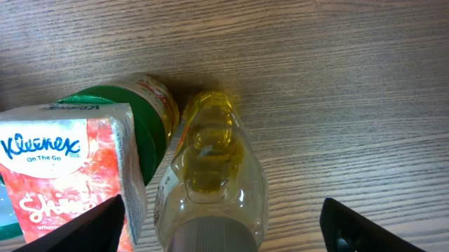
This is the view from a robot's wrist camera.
Prompt: Poking the green-lidded jar seen at column 135, row 89 so it moves toward the image's vertical centre line: right or left side?
a: left
b: right
Response: a

Prompt: Is the left half of the image free of the green-lidded jar seen at column 135, row 89?
a: no
b: yes
Response: a

